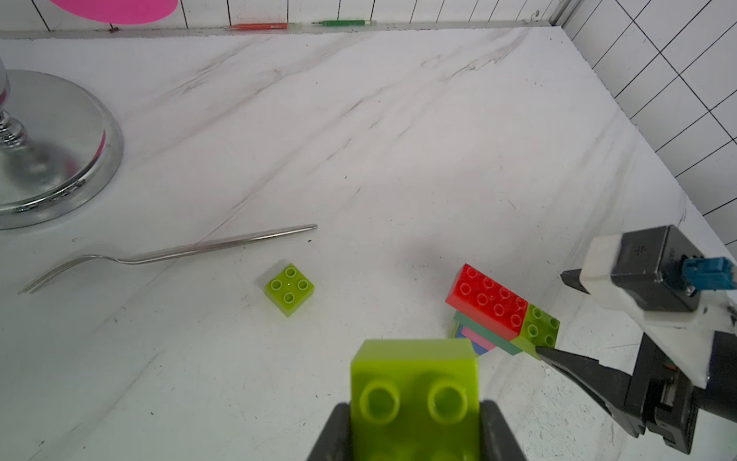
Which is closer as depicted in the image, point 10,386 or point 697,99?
point 10,386

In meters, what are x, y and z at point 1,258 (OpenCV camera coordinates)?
(-0.279, 0.019, 0.311)

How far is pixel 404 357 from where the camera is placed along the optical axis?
90 mm

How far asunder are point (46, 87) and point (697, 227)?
88.7 cm

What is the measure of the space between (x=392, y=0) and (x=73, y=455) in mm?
612

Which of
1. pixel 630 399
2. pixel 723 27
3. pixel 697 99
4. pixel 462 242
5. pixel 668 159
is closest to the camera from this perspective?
pixel 630 399

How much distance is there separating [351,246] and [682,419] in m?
0.290

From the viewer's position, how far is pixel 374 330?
0.350 meters

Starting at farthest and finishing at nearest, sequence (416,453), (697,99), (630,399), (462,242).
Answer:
(697,99)
(462,242)
(630,399)
(416,453)

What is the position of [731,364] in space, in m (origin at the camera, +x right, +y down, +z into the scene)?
(0.202, 0.070, 0.172)

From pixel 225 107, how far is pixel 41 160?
159 mm

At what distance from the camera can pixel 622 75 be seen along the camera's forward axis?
2.132ft

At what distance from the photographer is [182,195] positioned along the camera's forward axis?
0.363 meters

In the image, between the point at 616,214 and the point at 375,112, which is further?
the point at 616,214

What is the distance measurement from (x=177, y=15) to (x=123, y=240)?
11.13 inches

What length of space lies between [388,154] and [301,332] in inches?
8.93

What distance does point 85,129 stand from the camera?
35.0cm

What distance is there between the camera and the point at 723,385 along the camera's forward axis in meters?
0.172

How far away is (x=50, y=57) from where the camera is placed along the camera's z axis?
39.0 cm

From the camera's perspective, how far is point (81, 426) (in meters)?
0.279

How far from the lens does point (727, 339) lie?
0.581 feet

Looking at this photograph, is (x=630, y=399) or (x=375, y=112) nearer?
(x=630, y=399)

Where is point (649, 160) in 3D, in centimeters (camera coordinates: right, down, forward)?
(52.0, -12.1, 58.3)
